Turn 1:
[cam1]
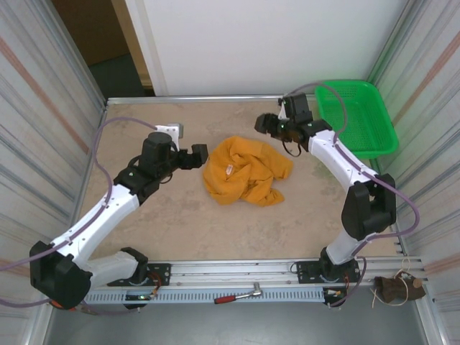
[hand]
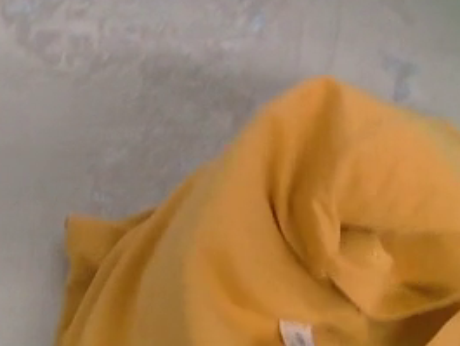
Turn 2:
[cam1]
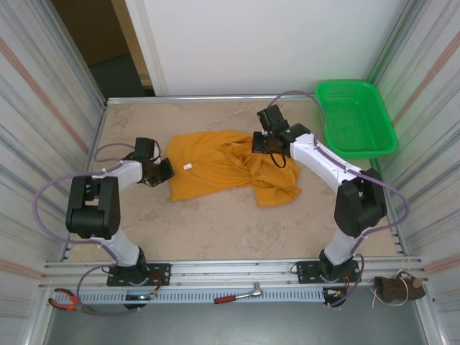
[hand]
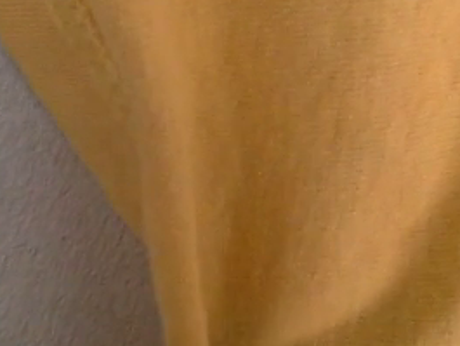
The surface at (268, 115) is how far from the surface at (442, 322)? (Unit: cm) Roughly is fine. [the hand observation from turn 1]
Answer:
Around 13cm.
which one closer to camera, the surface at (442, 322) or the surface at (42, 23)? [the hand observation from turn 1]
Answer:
Should be the surface at (442, 322).
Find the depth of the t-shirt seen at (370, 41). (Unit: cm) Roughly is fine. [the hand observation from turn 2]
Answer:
About 8cm from the camera.
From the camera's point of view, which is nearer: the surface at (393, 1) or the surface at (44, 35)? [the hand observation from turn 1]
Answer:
Pretty sure it's the surface at (44, 35).
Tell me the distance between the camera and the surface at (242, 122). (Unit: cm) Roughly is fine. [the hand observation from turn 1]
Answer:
The camera is 42cm from the surface at (242, 122).
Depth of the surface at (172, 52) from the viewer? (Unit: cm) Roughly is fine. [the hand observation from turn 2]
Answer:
It's roughly 8cm from the lens.
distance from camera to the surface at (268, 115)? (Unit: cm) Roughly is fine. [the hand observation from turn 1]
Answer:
Close to 29cm.
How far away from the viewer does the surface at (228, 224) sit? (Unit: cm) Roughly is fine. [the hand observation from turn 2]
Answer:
Somewhere near 9cm.
